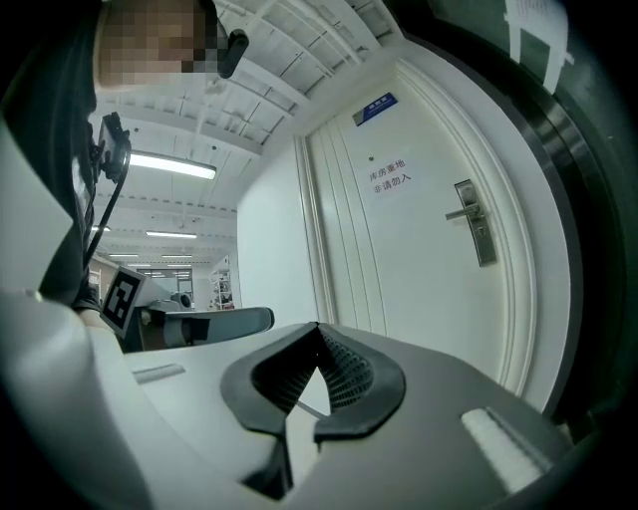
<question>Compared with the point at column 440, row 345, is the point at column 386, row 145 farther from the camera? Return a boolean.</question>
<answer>true</answer>
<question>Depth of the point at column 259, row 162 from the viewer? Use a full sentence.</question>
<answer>Measured from the camera, the point at column 259, row 162 is 1.559 m away.</answer>
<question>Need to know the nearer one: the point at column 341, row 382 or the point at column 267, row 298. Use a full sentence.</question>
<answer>Between the point at column 267, row 298 and the point at column 341, row 382, the nearer to the camera turns out to be the point at column 341, row 382.</answer>
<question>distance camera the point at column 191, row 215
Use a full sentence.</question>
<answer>The point at column 191, row 215 has a depth from the camera of 2.223 m.</answer>
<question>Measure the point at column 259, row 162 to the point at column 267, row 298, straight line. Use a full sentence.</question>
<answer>The point at column 259, row 162 and the point at column 267, row 298 are 1.491 m apart.</answer>
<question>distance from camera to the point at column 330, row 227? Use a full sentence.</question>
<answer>From the viewpoint of this photo, the point at column 330, row 227 is 0.867 m away.</answer>
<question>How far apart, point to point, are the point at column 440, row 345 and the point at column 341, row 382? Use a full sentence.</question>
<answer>A string stretched from the point at column 440, row 345 to the point at column 341, row 382 would measure 0.663 m.</answer>
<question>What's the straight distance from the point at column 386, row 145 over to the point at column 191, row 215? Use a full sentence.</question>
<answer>The distance from the point at column 386, row 145 to the point at column 191, row 215 is 3.050 m.</answer>
